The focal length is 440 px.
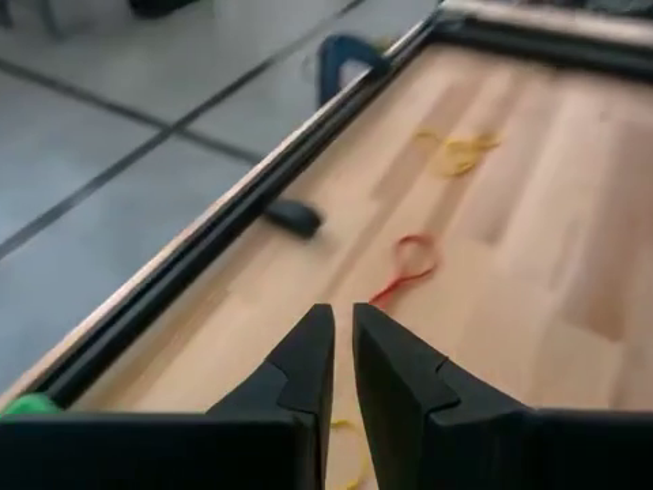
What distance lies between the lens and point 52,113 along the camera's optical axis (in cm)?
218.9

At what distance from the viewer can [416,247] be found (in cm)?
34.9

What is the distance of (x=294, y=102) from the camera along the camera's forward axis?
222.5 cm

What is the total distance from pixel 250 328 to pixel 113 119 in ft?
7.250

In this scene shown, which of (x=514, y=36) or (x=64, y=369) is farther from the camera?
(x=514, y=36)

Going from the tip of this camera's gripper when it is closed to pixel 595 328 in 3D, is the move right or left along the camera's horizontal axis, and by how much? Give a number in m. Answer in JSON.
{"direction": "right", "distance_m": 0.172}

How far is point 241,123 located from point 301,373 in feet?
7.070

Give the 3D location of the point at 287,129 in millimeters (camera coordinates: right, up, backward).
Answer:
(-183, 535, -2054)

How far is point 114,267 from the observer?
1.474 metres

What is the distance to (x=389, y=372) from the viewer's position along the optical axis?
7.4 centimetres

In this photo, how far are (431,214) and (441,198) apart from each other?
24 millimetres

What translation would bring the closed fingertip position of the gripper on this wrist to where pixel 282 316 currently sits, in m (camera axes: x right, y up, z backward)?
(-0.036, -0.029, -0.195)

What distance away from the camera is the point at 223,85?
2.361 metres

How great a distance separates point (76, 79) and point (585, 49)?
2.656 m

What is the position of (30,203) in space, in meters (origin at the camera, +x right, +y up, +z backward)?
(-1.189, 0.167, -1.705)

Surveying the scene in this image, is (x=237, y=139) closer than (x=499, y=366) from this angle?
No

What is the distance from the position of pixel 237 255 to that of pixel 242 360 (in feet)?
0.301

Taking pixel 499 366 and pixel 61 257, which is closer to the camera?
pixel 499 366

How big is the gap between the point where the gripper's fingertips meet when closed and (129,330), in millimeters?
222

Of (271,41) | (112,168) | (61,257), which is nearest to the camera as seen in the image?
(61,257)

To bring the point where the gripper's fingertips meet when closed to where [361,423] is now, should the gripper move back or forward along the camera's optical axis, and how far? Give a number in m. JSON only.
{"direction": "forward", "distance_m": 0.144}

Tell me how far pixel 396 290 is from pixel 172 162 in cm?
176.6

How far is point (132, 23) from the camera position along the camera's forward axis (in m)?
2.976

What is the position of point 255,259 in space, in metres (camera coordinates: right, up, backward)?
(-0.056, -0.011, -0.341)

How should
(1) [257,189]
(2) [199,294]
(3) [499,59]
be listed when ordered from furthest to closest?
(3) [499,59] > (1) [257,189] > (2) [199,294]

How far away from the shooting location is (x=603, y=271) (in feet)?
1.082

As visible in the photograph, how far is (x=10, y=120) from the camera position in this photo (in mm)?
2141
